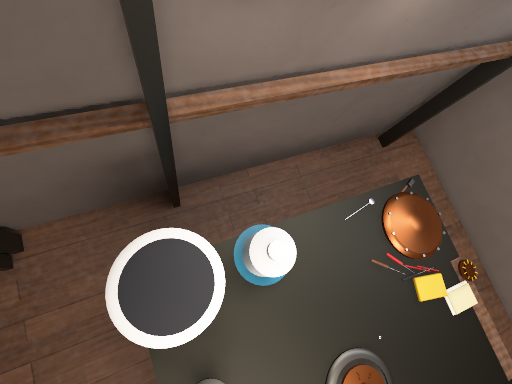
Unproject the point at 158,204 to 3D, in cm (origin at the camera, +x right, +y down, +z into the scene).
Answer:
(-82.4, 10.6, 231.1)

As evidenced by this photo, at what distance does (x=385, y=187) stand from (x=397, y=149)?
4.377 feet

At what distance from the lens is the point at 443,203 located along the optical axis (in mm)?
3001

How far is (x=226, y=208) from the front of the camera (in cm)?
243.4

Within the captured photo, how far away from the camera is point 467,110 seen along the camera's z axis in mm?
2619

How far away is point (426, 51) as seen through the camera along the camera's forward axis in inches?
62.77

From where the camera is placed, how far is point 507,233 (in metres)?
2.592

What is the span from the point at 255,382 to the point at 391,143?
2.607 meters

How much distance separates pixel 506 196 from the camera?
251.5 cm

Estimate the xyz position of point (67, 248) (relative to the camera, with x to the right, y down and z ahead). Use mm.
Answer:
(-1428, 428, 2070)

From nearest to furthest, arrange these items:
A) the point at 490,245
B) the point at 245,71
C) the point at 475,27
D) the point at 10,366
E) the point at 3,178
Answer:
1. the point at 245,71
2. the point at 3,178
3. the point at 475,27
4. the point at 10,366
5. the point at 490,245

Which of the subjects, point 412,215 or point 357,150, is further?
point 357,150

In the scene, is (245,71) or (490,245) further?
(490,245)

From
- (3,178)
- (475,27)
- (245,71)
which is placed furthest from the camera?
(475,27)

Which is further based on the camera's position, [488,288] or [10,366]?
[488,288]

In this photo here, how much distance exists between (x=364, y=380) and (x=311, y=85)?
1616mm

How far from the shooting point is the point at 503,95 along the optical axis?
7.643ft

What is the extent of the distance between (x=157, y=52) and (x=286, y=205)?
6.570ft

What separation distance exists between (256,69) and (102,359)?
7.092ft

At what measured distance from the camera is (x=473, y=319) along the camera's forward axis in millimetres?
1850

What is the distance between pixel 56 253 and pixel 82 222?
276 millimetres

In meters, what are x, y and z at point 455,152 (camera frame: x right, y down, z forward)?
(2.067, -0.409, 2.832)

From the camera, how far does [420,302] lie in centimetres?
179.6
